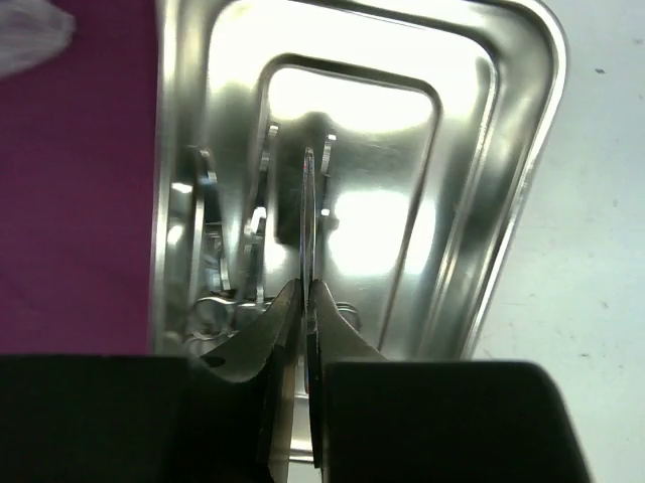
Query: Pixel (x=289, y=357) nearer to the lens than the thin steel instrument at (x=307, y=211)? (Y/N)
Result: Y
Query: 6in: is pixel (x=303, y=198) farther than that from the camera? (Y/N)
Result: Y
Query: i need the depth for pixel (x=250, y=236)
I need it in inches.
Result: 8.5in
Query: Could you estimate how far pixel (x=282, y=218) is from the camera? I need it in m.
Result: 0.214m
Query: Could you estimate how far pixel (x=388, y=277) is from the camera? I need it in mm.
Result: 229mm
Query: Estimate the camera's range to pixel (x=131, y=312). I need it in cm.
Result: 22.6cm
